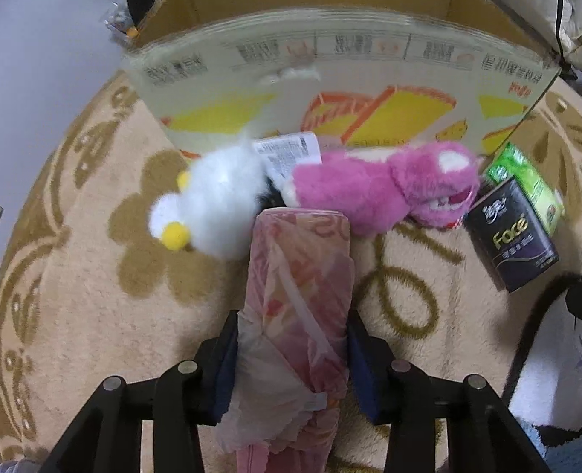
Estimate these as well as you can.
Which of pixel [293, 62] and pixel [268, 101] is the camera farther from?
pixel [268, 101]
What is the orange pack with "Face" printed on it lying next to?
That pack is black; it's by a green pack.
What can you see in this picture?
Black gripper fingers are around a long pinkish item in clear wrapping, with plush toys, a black pack, a green pack and a cardboard box beyond it on a beige floral-patterned surface.
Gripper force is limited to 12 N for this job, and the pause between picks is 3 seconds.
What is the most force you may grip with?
The gripper force limit is 12 N.
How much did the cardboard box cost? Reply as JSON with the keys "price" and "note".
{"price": null, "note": "The photo can't show what the box cost."}
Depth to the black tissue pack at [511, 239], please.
12.2 centimetres
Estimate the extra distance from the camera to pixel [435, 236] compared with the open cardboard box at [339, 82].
4.7 centimetres
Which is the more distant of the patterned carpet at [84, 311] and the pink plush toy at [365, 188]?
the patterned carpet
